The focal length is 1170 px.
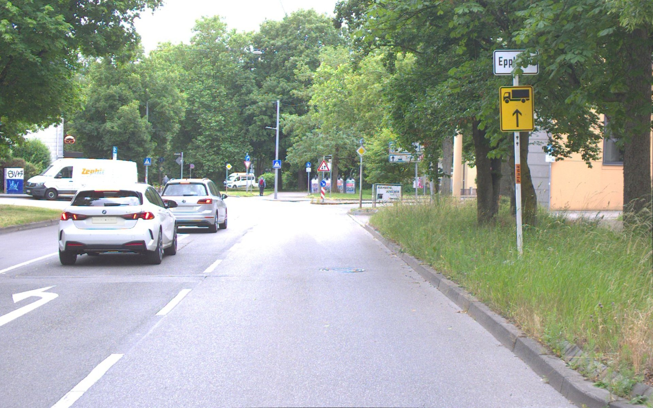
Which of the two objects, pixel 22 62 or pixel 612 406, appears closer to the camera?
pixel 612 406

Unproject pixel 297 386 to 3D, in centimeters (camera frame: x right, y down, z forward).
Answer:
(-20, 140, 877)

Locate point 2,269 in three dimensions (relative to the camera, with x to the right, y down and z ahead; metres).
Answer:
(-5.45, 1.17, 19.74)

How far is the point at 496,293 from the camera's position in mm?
13155

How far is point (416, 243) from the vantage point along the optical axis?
948 inches

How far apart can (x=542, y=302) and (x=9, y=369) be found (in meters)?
4.77

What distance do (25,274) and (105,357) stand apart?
30.2ft

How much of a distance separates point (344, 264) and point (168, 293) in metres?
6.16

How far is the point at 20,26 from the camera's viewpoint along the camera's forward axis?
35135 millimetres

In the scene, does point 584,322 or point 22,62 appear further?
point 22,62

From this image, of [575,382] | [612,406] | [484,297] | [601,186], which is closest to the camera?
[612,406]

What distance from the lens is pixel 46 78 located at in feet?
124

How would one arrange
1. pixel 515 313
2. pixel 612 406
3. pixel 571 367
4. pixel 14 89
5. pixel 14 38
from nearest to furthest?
pixel 612 406 → pixel 571 367 → pixel 515 313 → pixel 14 38 → pixel 14 89

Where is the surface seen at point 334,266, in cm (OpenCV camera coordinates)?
(18, 118, 2091)

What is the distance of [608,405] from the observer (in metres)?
7.58

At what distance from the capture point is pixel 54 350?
10.6m

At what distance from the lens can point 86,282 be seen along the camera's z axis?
17.6 m

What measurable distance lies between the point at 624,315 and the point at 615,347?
1.15 ft

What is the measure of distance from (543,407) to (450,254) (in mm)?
11345

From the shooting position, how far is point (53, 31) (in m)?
36.1

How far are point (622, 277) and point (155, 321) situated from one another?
5.10 metres

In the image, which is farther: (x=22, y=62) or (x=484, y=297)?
(x=22, y=62)

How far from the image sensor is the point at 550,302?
1065cm
